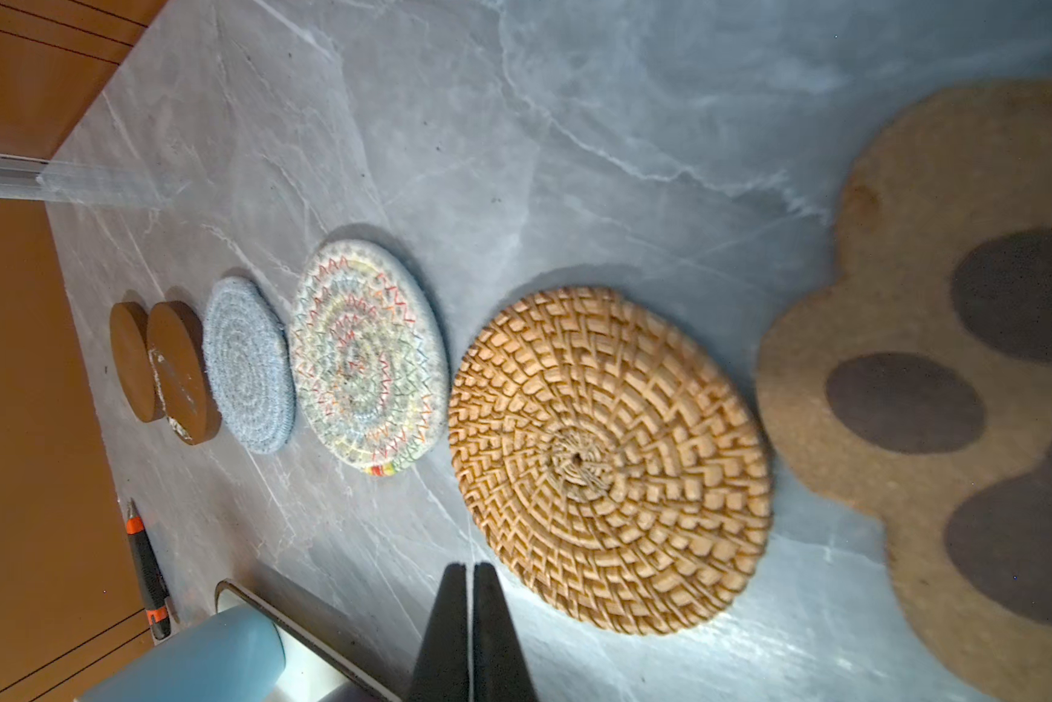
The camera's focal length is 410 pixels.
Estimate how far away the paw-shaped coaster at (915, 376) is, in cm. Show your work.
Actual size ≈ 10.6 cm
Edge pixels: (913, 106), (913, 628)
Apparent size = 628 − 106 = 522 px
Depth = focal length × actual size / apparent size = 410 × 10.6 / 522 = 8.3 cm
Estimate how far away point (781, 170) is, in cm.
9.6
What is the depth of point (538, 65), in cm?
12.5
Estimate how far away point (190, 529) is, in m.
0.41
